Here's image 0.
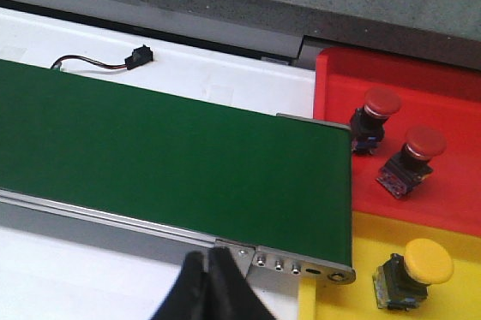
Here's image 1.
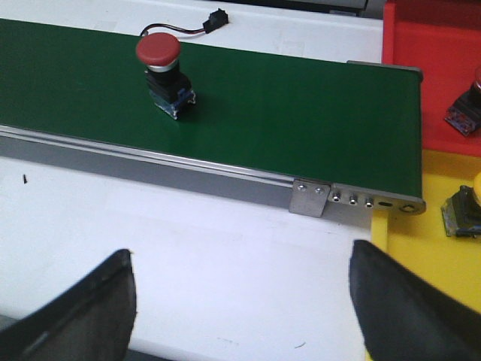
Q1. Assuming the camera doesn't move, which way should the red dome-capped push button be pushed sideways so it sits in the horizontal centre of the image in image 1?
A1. right

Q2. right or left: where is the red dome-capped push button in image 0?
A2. right

